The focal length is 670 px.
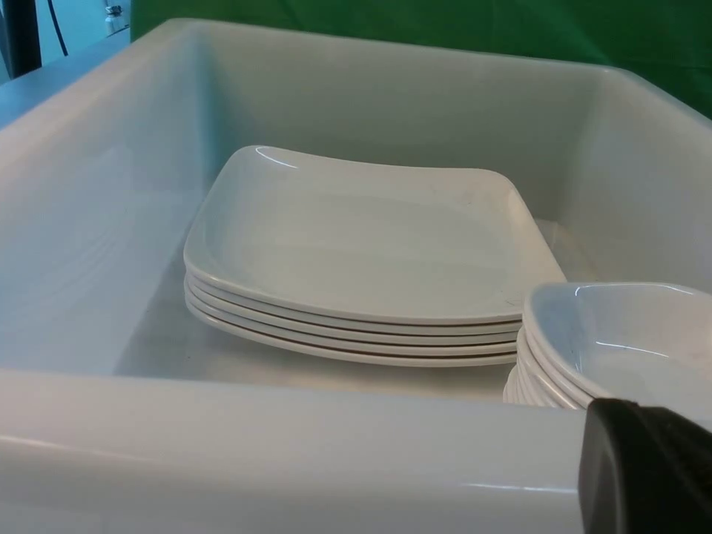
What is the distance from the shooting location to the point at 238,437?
0.140 metres

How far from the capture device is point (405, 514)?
130 millimetres

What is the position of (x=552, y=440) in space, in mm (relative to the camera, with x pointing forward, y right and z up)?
(143, 43, -38)

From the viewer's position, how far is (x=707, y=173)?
1.302ft

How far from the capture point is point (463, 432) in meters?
0.144

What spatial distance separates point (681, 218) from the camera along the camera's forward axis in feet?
1.367

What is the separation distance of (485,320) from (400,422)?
0.746 feet

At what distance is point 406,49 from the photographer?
1.824 ft

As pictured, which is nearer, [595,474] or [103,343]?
[595,474]

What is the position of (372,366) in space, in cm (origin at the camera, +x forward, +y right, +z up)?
(38.4, 1.0, -5.7)

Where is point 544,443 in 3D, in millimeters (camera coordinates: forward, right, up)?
(142, 41, -38)

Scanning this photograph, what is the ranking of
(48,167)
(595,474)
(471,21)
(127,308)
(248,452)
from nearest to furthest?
(595,474) → (248,452) → (48,167) → (127,308) → (471,21)

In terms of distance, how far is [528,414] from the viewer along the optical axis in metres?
0.150

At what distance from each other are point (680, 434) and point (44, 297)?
0.266 metres

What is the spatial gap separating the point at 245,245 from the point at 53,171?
149mm

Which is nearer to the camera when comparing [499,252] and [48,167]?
[48,167]

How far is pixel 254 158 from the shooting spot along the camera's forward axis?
53.3 centimetres

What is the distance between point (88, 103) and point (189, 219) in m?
0.172

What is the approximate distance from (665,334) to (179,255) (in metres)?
0.320

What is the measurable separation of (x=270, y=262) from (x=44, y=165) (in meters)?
0.154

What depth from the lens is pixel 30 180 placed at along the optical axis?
0.283m

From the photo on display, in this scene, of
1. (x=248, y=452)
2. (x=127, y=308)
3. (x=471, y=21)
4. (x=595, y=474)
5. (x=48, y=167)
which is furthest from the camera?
(x=471, y=21)

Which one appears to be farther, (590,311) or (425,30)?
(425,30)
